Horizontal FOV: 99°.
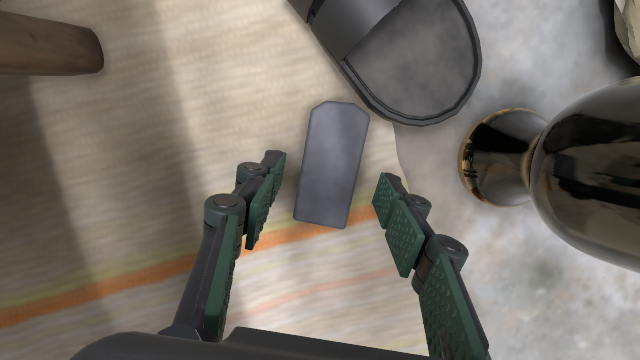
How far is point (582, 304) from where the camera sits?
245 mm

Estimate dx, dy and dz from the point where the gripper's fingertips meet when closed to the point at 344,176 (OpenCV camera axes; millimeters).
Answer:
(11, -9, 26)

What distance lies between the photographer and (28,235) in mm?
215

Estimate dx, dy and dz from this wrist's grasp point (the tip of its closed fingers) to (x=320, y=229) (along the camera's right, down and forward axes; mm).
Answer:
(-6, 33, 53)

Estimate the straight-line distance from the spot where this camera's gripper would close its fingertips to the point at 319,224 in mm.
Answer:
41

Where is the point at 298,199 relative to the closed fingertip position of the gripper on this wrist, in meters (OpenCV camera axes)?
(-0.022, 0.007, 0.028)

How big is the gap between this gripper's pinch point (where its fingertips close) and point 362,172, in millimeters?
56

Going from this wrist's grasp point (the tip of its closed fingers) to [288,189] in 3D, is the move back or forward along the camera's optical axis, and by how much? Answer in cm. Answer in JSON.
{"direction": "forward", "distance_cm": 4.7}

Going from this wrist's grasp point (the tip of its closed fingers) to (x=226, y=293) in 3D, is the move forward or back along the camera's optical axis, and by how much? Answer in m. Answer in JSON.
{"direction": "back", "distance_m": 0.092}

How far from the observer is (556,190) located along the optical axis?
126 mm

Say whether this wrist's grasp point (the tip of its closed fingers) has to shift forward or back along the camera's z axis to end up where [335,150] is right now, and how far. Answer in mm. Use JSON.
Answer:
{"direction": "forward", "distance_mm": 23}

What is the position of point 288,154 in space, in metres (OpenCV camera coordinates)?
(-0.024, -0.020, 0.213)

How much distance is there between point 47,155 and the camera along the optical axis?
8.14 inches

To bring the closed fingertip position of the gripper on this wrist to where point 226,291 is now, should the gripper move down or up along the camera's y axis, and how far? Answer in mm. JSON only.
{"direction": "down", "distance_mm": 25}

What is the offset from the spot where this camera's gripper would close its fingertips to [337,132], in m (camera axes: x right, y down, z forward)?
(0.005, -0.040, 0.022)

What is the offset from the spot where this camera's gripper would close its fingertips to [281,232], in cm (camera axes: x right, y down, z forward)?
(-3.8, 3.5, 5.2)

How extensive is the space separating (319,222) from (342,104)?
0.278 feet

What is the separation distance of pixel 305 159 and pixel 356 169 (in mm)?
37

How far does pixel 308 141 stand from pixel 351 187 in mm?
45

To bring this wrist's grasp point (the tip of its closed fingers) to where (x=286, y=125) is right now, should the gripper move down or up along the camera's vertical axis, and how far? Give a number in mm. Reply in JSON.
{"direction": "up", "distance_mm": 48}
